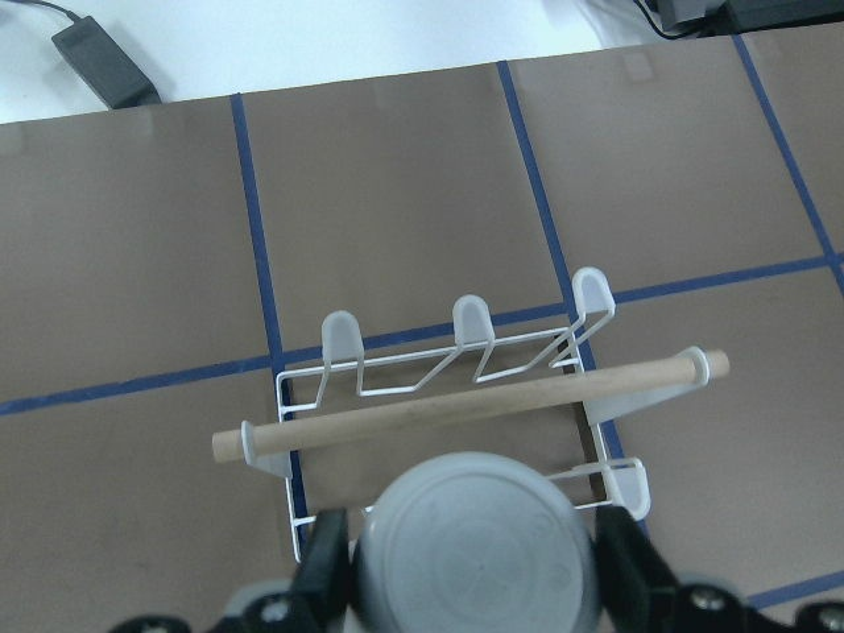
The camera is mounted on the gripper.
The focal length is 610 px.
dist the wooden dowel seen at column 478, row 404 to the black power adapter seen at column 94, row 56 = 537mm.
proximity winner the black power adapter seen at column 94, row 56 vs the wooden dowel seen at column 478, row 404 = The wooden dowel.
